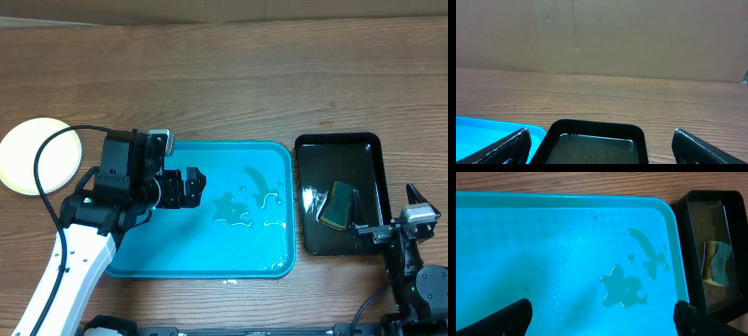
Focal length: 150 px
If we only count the gripper's forward direction, how far is the sponge at 717,263 from the fingertips (mm)?
213
How far do I shift left or right to line up with the sponge at 717,263 (mm)?
255 right
